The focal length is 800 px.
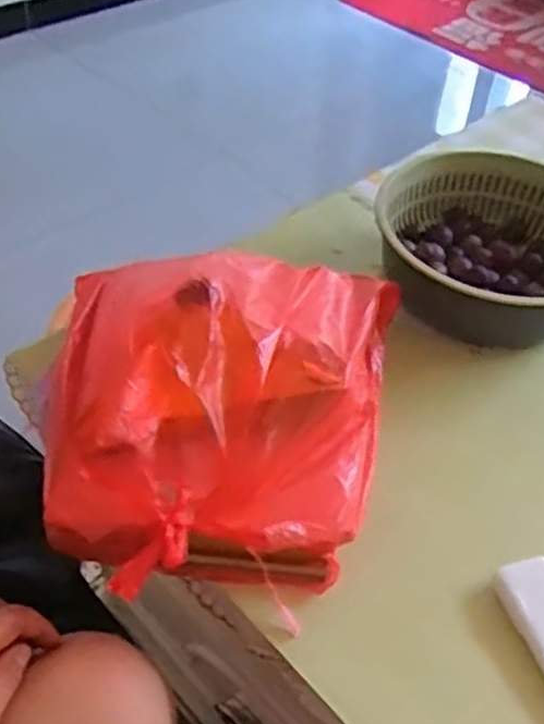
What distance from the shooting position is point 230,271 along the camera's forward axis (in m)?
0.60

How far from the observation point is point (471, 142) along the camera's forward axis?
1013 mm

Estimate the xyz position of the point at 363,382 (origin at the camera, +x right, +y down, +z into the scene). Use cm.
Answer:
(6.8, 1.5, 59.5)

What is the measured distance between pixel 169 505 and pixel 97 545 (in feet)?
0.21

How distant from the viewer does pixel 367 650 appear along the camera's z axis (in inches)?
21.24

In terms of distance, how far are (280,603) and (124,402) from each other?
169 mm

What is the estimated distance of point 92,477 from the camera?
529mm

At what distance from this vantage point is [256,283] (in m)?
0.61

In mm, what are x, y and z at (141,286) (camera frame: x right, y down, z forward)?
(-96, -55, 593)

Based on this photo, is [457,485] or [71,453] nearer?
[71,453]

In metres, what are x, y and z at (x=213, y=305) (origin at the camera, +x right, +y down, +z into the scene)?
(-0.042, -0.040, 0.569)

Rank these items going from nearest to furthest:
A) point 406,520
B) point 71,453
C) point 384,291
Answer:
1. point 71,453
2. point 406,520
3. point 384,291

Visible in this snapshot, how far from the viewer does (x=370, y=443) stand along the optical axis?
575mm

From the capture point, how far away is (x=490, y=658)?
534 mm

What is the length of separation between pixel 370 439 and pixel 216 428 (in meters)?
0.12

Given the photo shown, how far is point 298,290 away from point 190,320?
0.381 ft

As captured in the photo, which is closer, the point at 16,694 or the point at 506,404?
the point at 16,694

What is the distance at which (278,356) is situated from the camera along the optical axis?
1.870 ft

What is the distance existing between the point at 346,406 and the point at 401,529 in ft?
0.33

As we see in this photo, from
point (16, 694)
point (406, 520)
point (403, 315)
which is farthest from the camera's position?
point (403, 315)

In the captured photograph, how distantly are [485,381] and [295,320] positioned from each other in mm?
217

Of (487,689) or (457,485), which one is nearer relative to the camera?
(487,689)

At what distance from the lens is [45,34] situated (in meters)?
2.19
